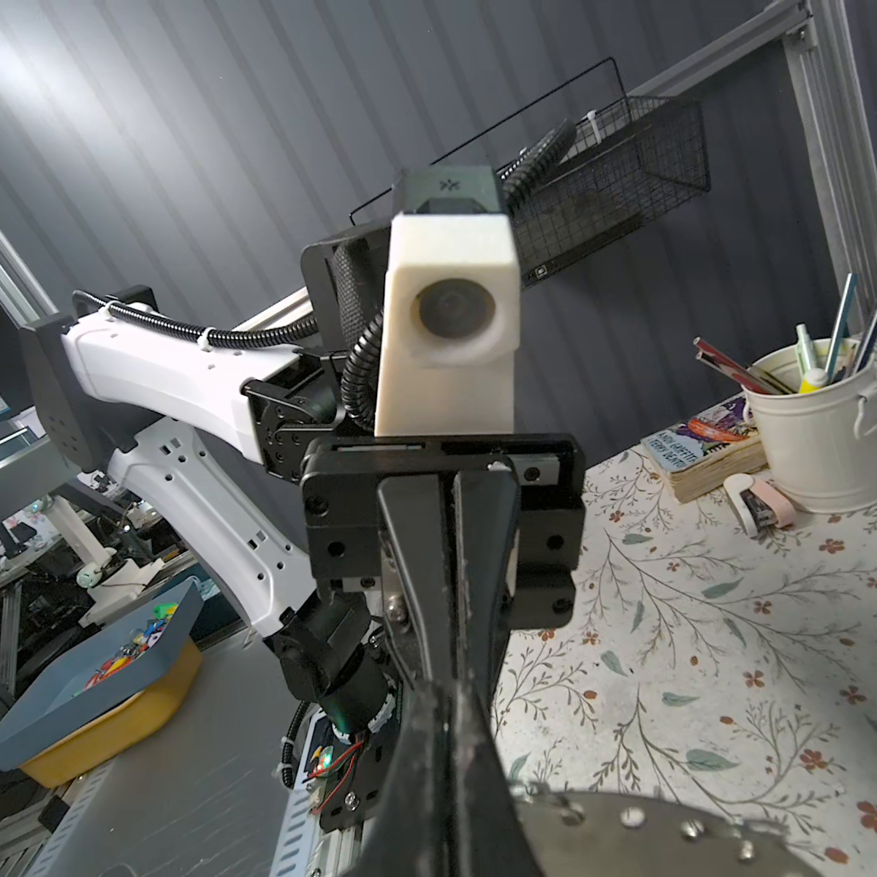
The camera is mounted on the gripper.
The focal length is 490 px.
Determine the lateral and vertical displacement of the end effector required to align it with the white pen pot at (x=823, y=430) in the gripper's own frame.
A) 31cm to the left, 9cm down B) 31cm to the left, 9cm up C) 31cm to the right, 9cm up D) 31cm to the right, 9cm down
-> D
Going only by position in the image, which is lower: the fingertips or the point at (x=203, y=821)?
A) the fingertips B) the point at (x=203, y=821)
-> B
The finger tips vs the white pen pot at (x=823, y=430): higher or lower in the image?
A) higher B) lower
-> B
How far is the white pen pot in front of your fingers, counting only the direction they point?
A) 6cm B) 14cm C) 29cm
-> C
